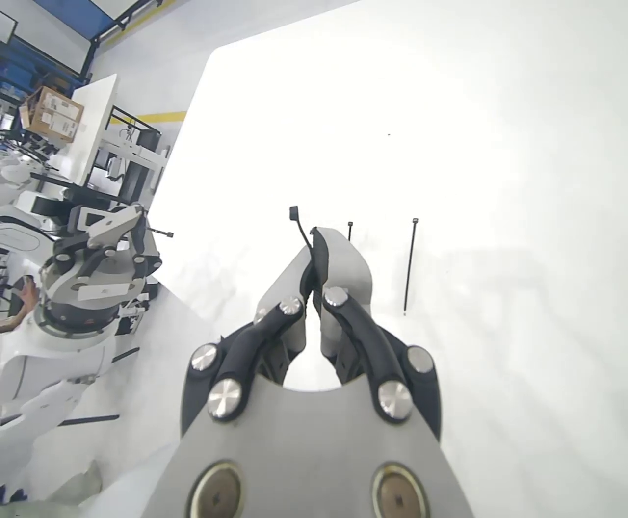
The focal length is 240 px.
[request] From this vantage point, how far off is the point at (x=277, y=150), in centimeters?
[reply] 37.7 centimeters
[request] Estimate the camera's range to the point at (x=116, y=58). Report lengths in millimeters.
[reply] 2696 millimeters
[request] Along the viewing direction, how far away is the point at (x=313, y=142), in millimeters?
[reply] 342 millimeters
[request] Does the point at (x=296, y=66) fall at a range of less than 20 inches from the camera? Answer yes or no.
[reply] yes
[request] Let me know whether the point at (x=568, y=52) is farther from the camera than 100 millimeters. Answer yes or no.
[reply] yes
